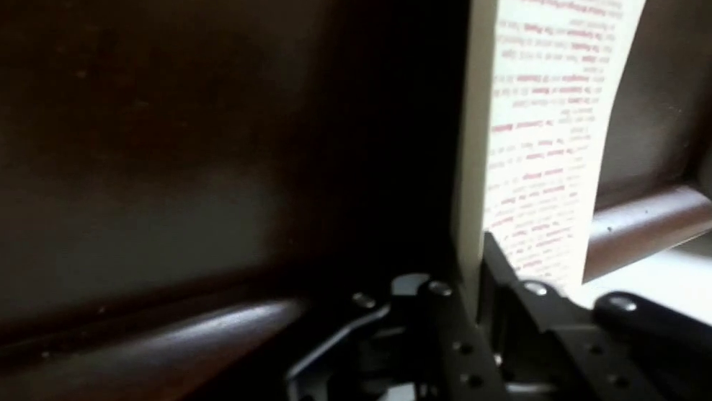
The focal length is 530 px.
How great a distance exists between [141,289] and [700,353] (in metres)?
0.14

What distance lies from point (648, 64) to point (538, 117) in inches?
4.67

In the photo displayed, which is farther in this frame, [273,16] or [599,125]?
[599,125]

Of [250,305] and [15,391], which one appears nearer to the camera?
[15,391]

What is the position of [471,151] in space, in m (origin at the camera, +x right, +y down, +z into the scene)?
(0.032, -0.013, 0.145)

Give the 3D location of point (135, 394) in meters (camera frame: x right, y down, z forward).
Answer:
(-0.060, 0.053, 0.144)

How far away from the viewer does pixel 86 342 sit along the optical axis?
145 millimetres

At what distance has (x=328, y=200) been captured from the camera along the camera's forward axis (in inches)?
6.94

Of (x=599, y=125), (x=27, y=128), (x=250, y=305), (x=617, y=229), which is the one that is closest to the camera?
(x=27, y=128)

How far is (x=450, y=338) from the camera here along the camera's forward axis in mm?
100

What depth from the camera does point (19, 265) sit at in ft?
0.42

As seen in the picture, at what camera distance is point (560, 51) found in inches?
6.92

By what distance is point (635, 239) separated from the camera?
0.30 meters

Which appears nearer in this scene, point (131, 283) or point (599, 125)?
point (131, 283)

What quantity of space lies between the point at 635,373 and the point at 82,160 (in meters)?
0.12

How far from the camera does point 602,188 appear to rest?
296 millimetres

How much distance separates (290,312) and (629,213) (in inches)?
8.77

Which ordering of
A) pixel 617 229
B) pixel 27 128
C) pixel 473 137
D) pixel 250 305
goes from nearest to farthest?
pixel 27 128 → pixel 473 137 → pixel 250 305 → pixel 617 229

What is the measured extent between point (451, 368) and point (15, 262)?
105 mm

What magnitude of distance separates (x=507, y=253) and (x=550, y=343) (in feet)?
0.30

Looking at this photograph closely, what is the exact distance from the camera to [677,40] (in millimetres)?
263

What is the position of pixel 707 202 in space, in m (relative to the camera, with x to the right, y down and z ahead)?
(0.232, 0.001, 0.349)

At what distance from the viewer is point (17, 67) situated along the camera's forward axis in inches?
4.21
